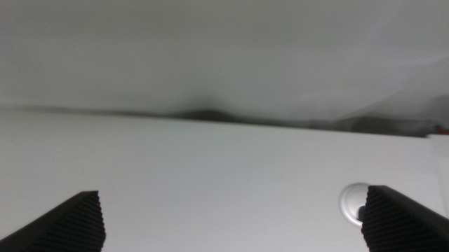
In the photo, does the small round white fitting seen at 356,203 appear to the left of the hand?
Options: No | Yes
No
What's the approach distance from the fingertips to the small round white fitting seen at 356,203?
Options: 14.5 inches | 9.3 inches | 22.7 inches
9.3 inches
